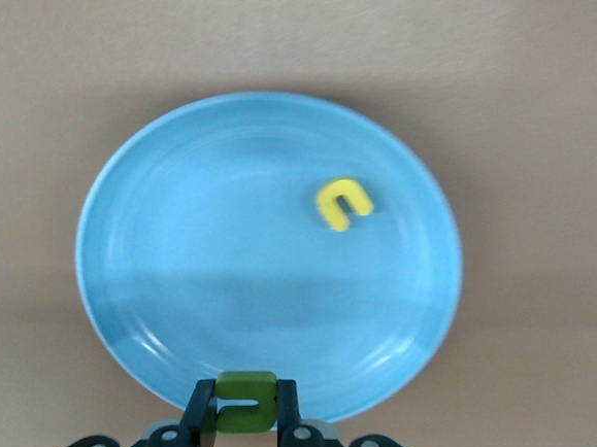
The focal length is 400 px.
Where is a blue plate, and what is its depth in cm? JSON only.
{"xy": [212, 268], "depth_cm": 22.6}
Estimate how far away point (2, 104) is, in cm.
19.8
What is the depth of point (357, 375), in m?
0.239
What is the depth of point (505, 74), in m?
0.183
